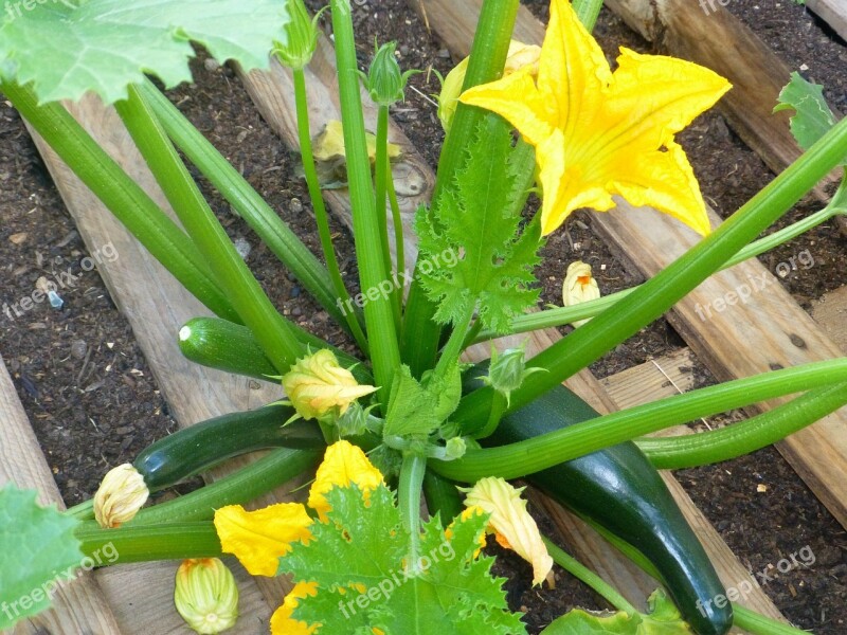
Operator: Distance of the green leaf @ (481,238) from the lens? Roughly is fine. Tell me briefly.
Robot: The green leaf @ (481,238) sits about 100 centimeters away.
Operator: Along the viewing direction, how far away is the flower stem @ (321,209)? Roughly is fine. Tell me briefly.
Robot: About 117 centimeters.
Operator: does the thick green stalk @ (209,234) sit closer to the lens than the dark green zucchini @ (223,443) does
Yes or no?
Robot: Yes
